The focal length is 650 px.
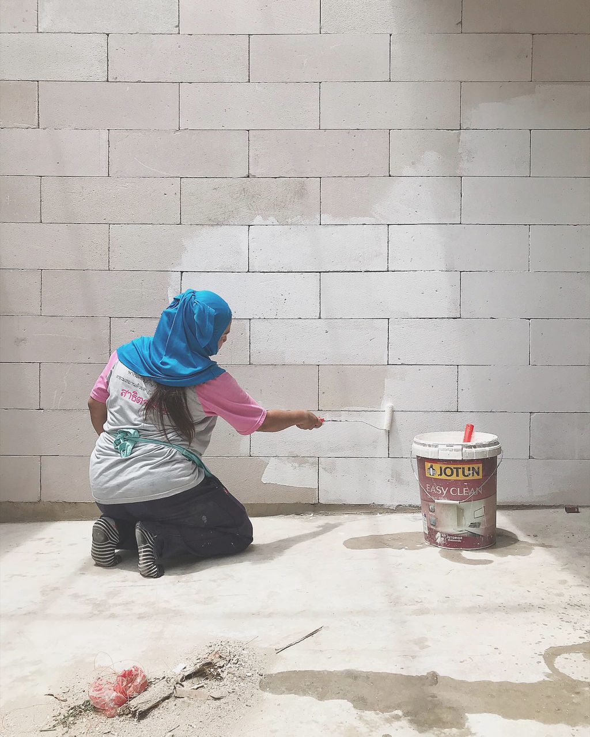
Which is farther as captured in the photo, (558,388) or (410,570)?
(558,388)

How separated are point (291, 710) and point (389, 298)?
7.43ft

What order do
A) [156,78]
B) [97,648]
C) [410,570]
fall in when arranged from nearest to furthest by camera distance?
[97,648] < [410,570] < [156,78]

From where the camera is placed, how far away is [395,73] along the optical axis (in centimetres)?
339

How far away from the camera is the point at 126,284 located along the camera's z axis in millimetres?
3447

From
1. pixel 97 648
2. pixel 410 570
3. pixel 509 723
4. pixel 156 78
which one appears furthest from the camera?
pixel 156 78

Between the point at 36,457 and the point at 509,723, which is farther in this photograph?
the point at 36,457

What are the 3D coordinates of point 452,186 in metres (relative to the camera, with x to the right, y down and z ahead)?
(0.83, -0.96, 3.42)

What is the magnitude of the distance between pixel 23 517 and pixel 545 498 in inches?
111

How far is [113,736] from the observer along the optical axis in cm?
154

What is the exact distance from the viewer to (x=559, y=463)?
3.46m

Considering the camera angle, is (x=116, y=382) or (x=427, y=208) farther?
(x=427, y=208)

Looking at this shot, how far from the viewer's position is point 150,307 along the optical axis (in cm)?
346

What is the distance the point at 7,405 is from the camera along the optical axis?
3467 millimetres

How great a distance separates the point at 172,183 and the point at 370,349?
4.49 feet

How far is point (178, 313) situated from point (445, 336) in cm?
153

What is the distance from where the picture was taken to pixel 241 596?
2391mm

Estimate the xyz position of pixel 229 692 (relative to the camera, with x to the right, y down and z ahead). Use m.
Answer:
(-0.17, 0.85, 1.70)

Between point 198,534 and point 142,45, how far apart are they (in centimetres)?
251

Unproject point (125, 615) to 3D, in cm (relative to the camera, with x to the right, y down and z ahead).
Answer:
(-58, 85, 223)

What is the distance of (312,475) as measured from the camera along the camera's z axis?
3490 mm

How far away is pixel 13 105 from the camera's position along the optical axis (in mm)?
3414

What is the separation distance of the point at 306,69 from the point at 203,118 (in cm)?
60
